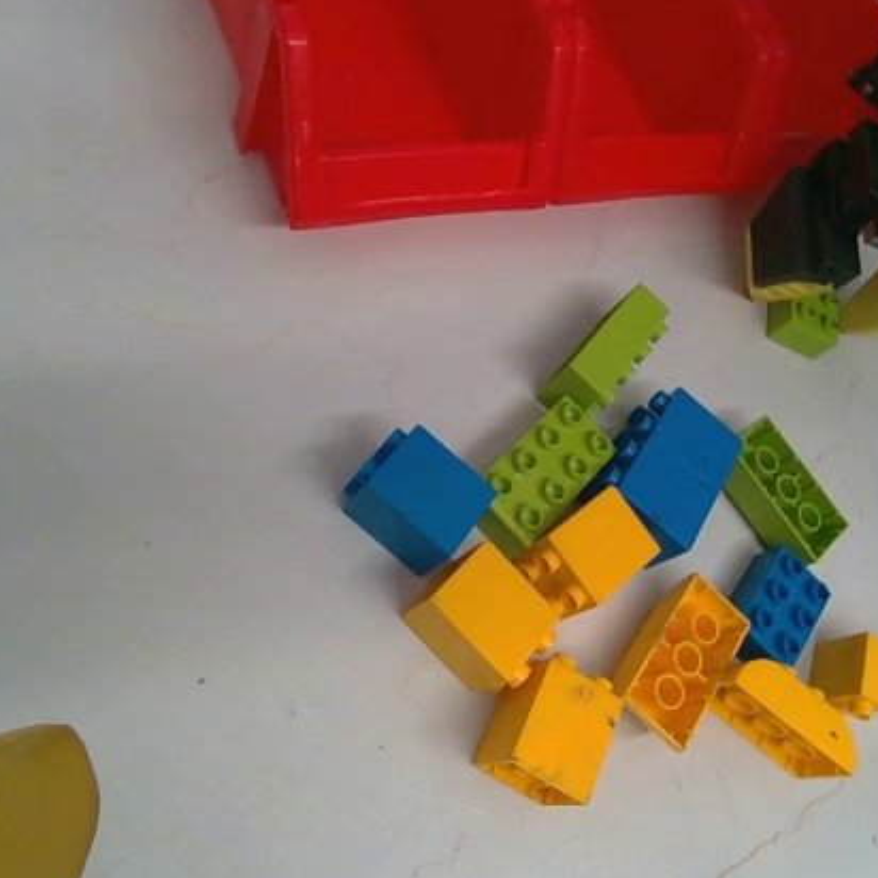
<question>If the yellow brick seen at (672, 670) were pushed a little toward the right edge of the frame, would it get farther from the centre?</question>
<answer>Yes</answer>
<question>After mirroring the image left-to-right, which would appear higher, the yellow brick seen at (672, 670) or the lime green brick seen at (559, 457)?</question>
<answer>The lime green brick</answer>
